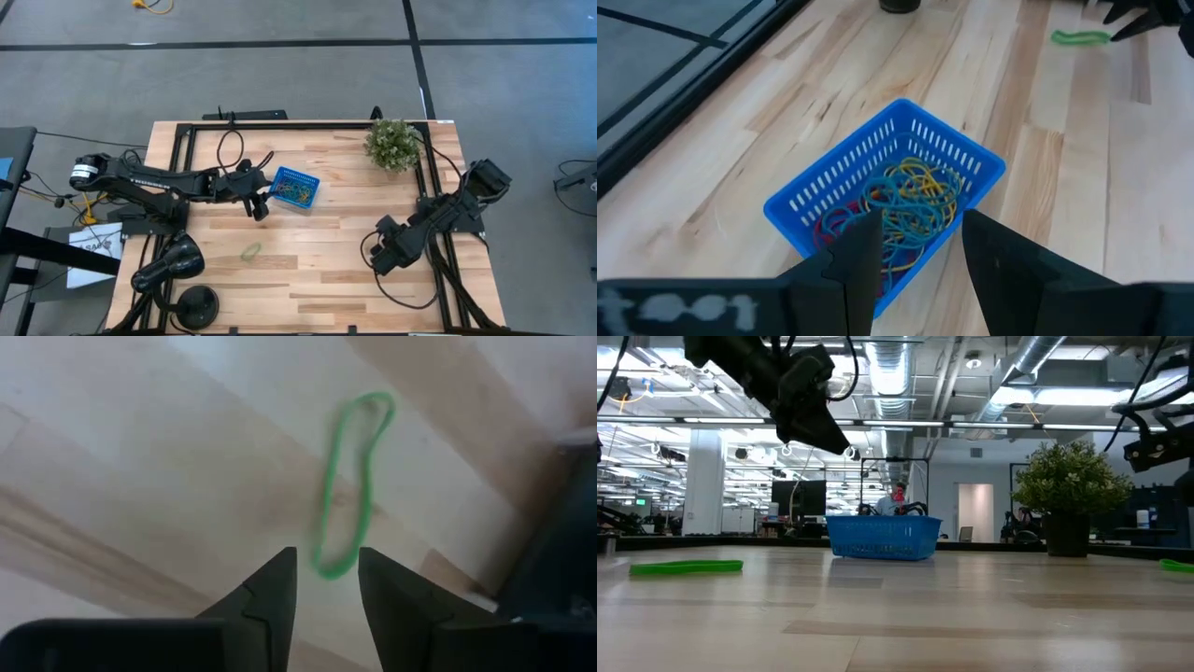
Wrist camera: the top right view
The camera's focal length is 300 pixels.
1. Along the tool's pointing axis, how far past the tip is the blue bin at 811,194? (Unit: centimeters)
Approximately 12.7 centimeters
2. Sideways distance, fingertips to the blue bin at 811,194? (Unit: centimeters)
Left by 8.1 centimeters
